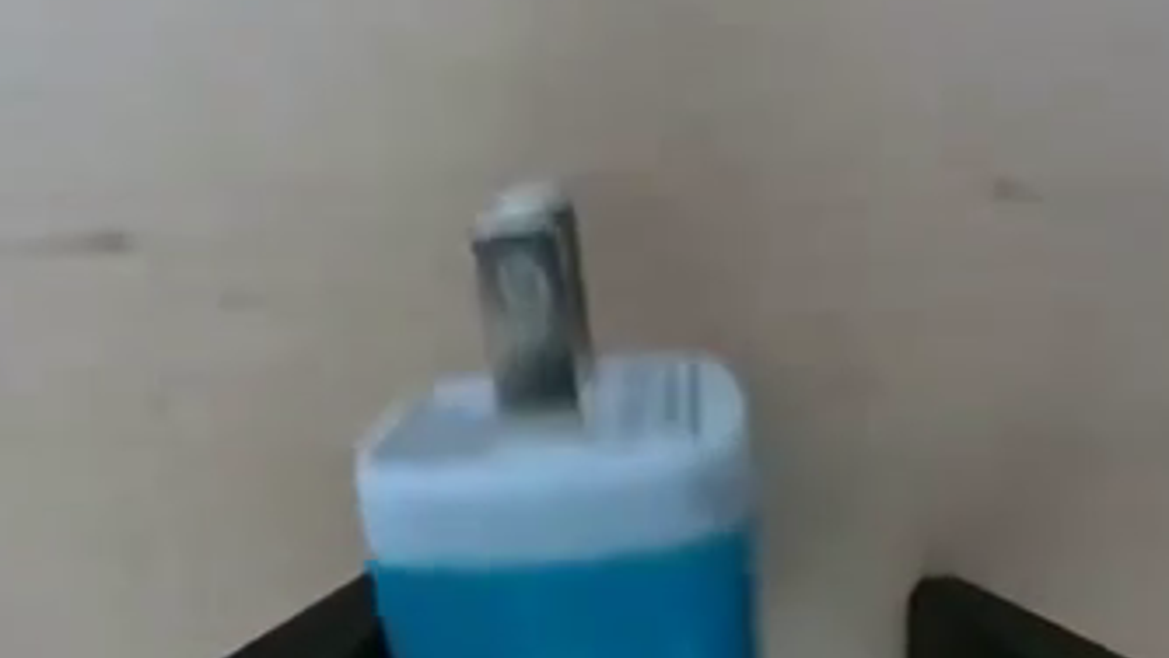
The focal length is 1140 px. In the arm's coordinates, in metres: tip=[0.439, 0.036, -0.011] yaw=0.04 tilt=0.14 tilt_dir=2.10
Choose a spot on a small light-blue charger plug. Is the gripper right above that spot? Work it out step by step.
Small light-blue charger plug: at (565, 652)
Where the gripper would land: (660, 614)
Gap right in the picture ≈ -0.008 m
Gap up in the picture ≈ 0.009 m, after correcting for the viewing angle (in raw pixels, the point is below the landing spot)
Picture right, in the arm's axes = (cos(yaw), sin(yaw)) = (cos(0.04), sin(0.04)) = (0.999, 0.040)
Picture up, in the arm's axes = (-sin(yaw), cos(yaw)) = (-0.040, 0.999)
Move = gap right × picture right + gap up × picture up = -0.008 × (0.999, 0.040) + 0.009 × (-0.040, 0.999) = (-0.008, 0.009) m
Goal = tip + move = (0.439, 0.036) + (-0.008, 0.009) = (0.431, 0.045) m
Length of the move = √((-0.008)² + 0.009²) = 0.012 m
Lined up (within 0.02 m)? 0.012 < 0.02, so yes
